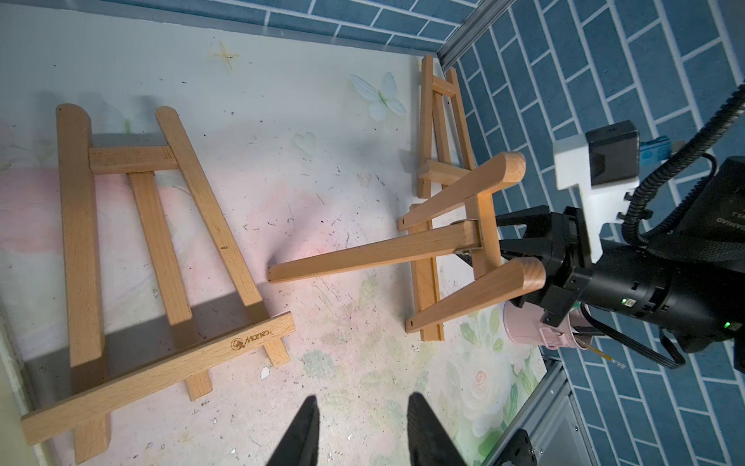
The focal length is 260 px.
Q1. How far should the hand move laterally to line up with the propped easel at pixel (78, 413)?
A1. left by 21.4 cm

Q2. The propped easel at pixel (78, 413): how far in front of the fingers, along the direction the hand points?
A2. 6.0 cm

